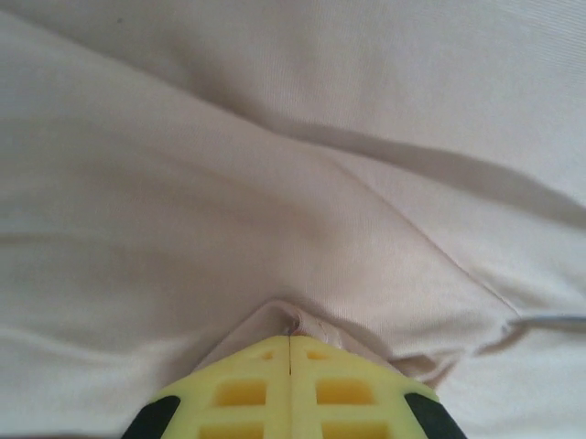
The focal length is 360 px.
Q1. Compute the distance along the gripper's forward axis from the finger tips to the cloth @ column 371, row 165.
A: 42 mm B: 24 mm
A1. B

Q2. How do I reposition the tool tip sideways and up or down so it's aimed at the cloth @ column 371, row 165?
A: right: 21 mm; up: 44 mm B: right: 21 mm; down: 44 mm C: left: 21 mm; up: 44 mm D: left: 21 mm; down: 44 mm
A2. A

